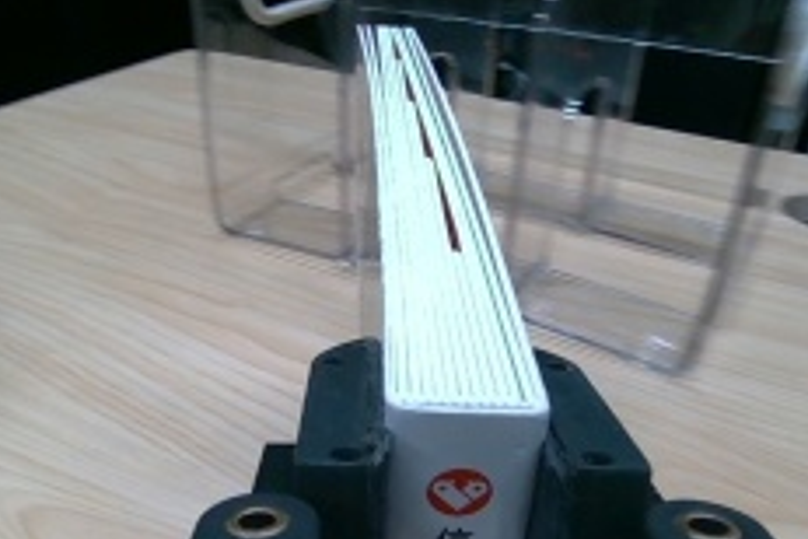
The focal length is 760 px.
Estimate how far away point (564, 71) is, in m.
0.291
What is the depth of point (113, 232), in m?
0.396
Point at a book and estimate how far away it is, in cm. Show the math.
Pixel: (463, 383)
Opposite edges: (388, 413), (549, 411)
Span in pixels = √((549 - 388)² + (413 - 411)²) = 161 px
Actual span ≈ 1.7 cm
Distance = focal length × actual span / span in pixels = 760 × 1.7 / 161 = 8.0 cm
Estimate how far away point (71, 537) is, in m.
0.231
